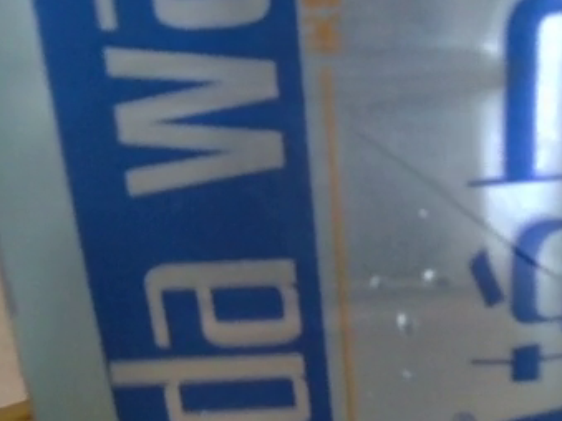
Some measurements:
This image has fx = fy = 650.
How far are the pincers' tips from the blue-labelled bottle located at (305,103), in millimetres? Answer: 60 millimetres
